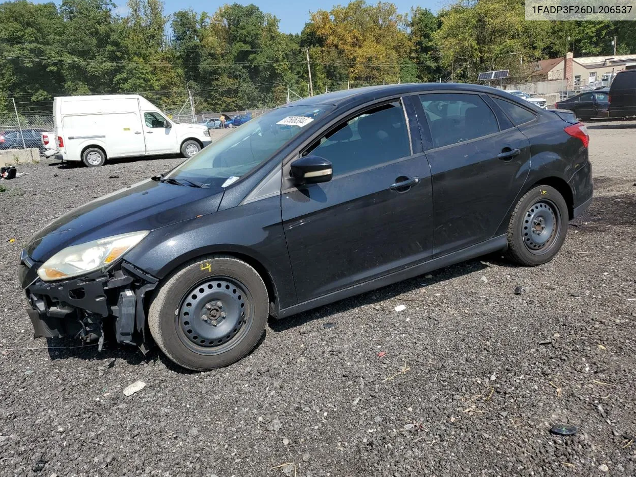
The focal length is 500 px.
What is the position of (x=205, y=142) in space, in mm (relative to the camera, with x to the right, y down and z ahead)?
(-4108, -3499, 18270)

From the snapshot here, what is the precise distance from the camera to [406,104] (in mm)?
4007

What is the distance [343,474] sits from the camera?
232 centimetres

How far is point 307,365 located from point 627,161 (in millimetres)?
9950

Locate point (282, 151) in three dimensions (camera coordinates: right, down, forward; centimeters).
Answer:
(-25, -61, 352)

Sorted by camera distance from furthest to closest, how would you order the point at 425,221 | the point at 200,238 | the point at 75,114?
the point at 75,114 > the point at 425,221 > the point at 200,238

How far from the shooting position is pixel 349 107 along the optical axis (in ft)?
12.4

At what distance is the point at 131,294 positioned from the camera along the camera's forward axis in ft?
9.89

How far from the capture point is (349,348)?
3448 millimetres

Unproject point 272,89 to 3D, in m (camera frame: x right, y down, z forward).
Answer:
(-6.75, -21.95, 73.67)

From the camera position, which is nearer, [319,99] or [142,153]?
[319,99]

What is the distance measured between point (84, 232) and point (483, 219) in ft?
10.0

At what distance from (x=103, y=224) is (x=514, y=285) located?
3300mm

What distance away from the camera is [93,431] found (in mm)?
2754

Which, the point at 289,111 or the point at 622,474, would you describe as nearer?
the point at 622,474

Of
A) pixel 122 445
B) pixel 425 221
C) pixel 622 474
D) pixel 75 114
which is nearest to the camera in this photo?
pixel 622 474

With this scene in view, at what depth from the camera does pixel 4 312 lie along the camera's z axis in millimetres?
4448

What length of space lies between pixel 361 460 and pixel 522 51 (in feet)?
199

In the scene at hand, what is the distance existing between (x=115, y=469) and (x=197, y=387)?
0.75m

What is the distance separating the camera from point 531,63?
6471cm

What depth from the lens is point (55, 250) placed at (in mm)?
3152

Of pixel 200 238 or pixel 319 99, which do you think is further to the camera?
pixel 319 99

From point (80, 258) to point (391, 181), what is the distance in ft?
7.14
